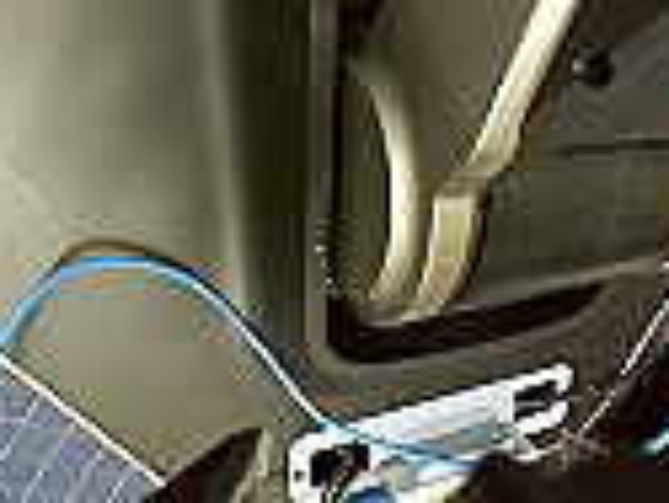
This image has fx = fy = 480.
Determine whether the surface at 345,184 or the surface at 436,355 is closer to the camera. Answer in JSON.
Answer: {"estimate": "surface at 345,184"}
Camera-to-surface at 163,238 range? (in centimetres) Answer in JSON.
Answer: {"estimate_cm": 22.0}
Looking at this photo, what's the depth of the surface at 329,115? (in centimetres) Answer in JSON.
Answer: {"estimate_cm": 19.2}
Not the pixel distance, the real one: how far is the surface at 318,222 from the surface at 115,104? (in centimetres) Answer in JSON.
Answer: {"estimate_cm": 9.7}
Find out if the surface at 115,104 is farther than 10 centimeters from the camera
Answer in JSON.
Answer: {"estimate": true}
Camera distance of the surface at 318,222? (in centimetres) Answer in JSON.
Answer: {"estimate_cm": 21.0}
